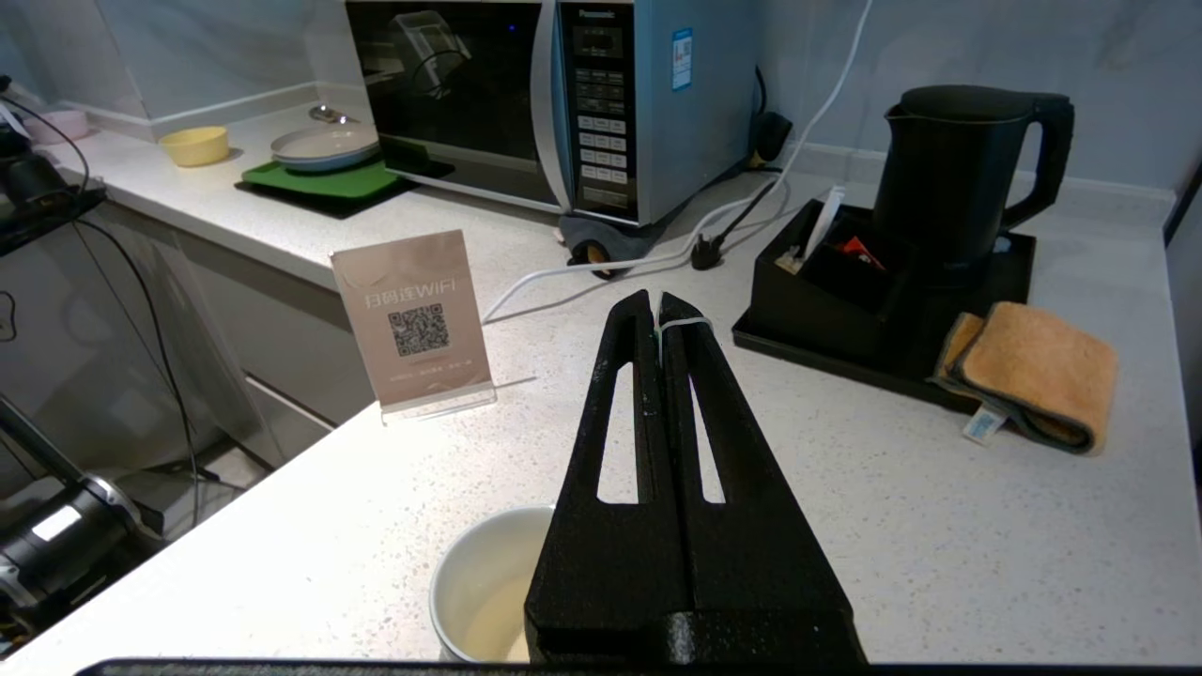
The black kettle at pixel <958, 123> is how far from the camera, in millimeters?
562 millimeters from the camera.

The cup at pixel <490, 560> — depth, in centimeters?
The cup at pixel <490, 560> sits about 32.0 centimeters away.

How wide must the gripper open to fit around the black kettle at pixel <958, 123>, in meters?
About 0.190 meters across.

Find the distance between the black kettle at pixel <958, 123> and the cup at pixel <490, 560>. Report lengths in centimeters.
They're about 56.2 centimeters apart.

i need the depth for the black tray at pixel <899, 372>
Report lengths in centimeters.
Roughly 52.0 centimeters.

